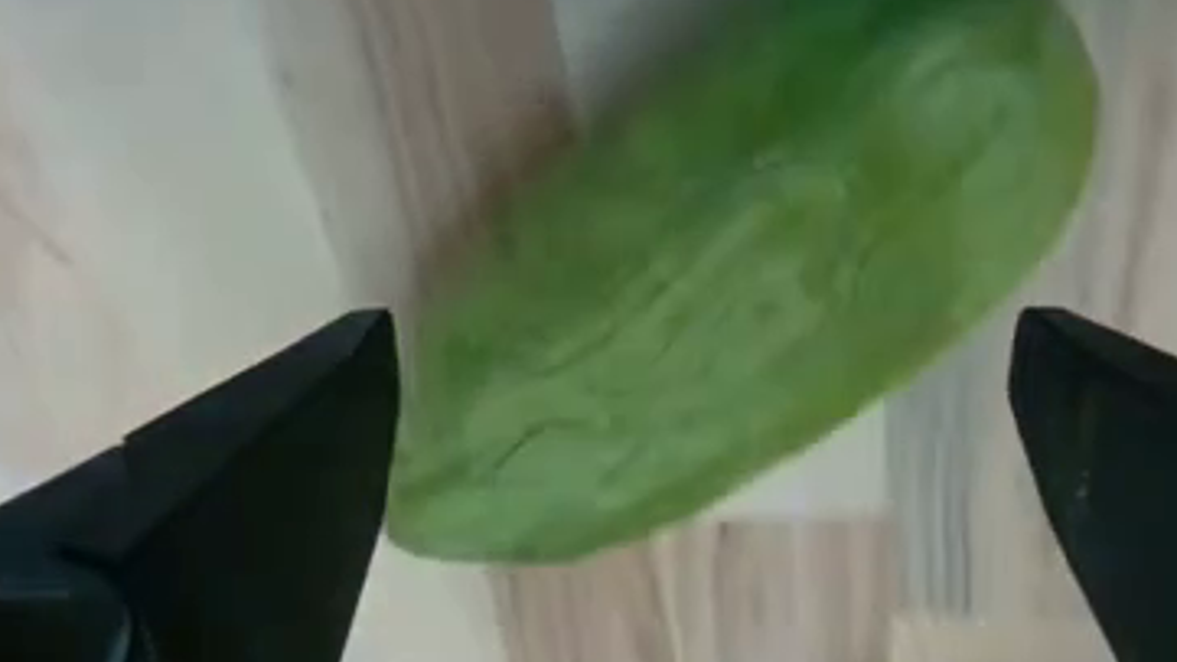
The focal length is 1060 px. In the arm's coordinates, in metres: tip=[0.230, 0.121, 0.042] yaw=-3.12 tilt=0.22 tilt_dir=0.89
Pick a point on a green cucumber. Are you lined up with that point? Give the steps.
Green cucumber: pixel (744, 282)
Where the gripper would land: (710, 301)
Error right in the picture ≈ 0.003 m
Error up in the picture ≈ 0.003 m
Picture right, in the arm's axes = (cos(yaw), sin(yaw)) = (cos(-3.12), sin(-3.12)) = (-1.000, -0.022)
Picture up, in the arm's axes = (-sin(yaw), cos(yaw)) = (0.022, -1.000)
Move = error right × picture right + error up × picture up = 0.003 × (-1.000, -0.022) + 0.003 × (0.022, -1.000) = (-0.003, -0.003) m
New position = tip + move = (0.230, 0.121) + (-0.003, -0.003) = (0.227, 0.118) m
Length of the move = √((-0.003)² + (-0.003)²) = 0.004 m
Lined up (within 0.02 m)? 0.004 < 0.02, so yes
